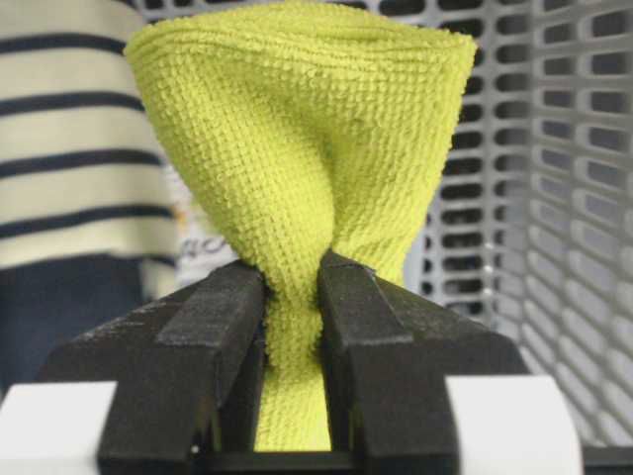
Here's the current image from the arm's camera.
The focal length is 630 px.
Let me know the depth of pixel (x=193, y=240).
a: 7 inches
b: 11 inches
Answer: b
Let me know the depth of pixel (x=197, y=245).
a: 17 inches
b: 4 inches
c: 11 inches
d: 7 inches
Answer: c
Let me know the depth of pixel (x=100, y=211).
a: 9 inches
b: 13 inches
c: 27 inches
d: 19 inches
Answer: a
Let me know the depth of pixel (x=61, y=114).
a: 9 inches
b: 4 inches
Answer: a
